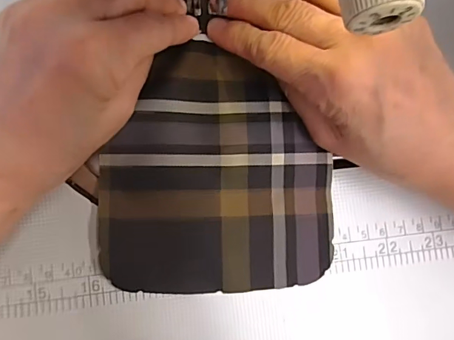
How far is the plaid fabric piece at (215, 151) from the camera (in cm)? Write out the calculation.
Edges: (201, 40), (201, 294)
Physical span ≈ 12.9 cm
Apparent span = 294 − 40 = 254 px
Focal length ≈ 450 px
Depth = focal length × physical span ÷ apparent span = 450 × 12.9 ÷ 254 = 22.9 cm
